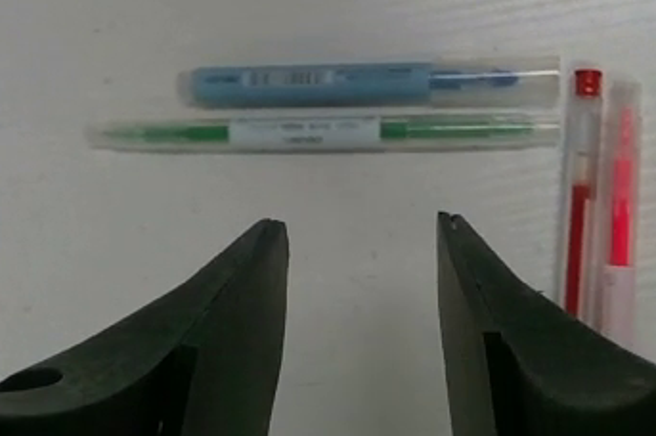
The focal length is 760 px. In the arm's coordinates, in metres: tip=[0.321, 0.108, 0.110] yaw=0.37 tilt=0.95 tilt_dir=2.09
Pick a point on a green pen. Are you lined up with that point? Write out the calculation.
Green pen: pixel (328, 132)
Spot straight below the gripper: (429, 215)
Gap right in the image ~ -0.030 m
Gap up in the image ~ 0.026 m
Image right, in the arm's axes = (cos(yaw), sin(yaw)) = (cos(0.37), sin(0.37)) = (0.932, 0.362)
Image up, in the arm's axes = (-sin(yaw), cos(yaw)) = (-0.362, 0.932)
Move = gap right * image right + gap up * image up = -0.030 * (0.932, 0.362) + 0.026 * (-0.362, 0.932) = (-0.037, 0.013) m
Target = tip + move = (0.321, 0.108) + (-0.037, 0.013) = (0.284, 0.121) m
Distance to move = sqrt((-0.037)**2 + 0.013**2) = 0.039 m
Lined up (within 0.02 m)? 0.039 >= 0.02, so no
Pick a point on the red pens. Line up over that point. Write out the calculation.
Red pens: pixel (582, 186)
Spot straight below the gripper: (429, 215)
Gap right in the image ~ 0.045 m
Gap up in the image ~ 0.008 m
Image right, in the arm's axes = (cos(yaw), sin(yaw)) = (cos(0.37), sin(0.37)) = (0.932, 0.362)
Image up, in the arm's axes = (-sin(yaw), cos(yaw)) = (-0.362, 0.932)
Move = gap right * image right + gap up * image up = 0.045 * (0.932, 0.362) + 0.008 * (-0.362, 0.932) = (0.039, 0.024) m
Target = tip + move = (0.321, 0.108) + (0.039, 0.024) = (0.360, 0.132) m
Distance to move = sqrt(0.039**2 + 0.024**2) = 0.046 m
Lined up already (within 0.02 m)? 0.046 >= 0.02, so no
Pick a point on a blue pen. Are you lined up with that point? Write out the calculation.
Blue pen: pixel (345, 81)
Spot straight below the gripper: (429, 215)
Gap right in the image ~ -0.024 m
Gap up in the image ~ 0.041 m
Image right, in the arm's axes = (cos(yaw), sin(yaw)) = (cos(0.37), sin(0.37)) = (0.932, 0.362)
Image up, in the arm's axes = (-sin(yaw), cos(yaw)) = (-0.362, 0.932)
Move = gap right * image right + gap up * image up = -0.024 * (0.932, 0.362) + 0.041 * (-0.362, 0.932) = (-0.037, 0.030) m
Target = tip + move = (0.321, 0.108) + (-0.037, 0.030) = (0.284, 0.138) m
Distance to move = sqrt((-0.037)**2 + 0.030**2) = 0.048 m
Lined up (within 0.02 m)? 0.048 >= 0.02, so no
